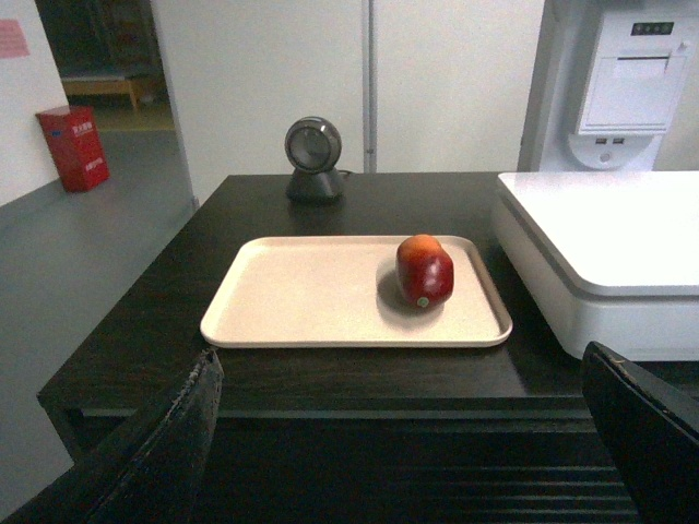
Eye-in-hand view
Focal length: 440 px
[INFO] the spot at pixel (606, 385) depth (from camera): 9.0 centimeters.
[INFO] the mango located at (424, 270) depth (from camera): 43.4 centimeters.
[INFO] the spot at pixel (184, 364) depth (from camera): 40.2 centimeters.
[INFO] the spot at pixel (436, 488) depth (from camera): 39.9 centimeters.
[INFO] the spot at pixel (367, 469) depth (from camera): 39.0 centimeters.
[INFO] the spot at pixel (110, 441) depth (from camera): 7.3 centimeters.
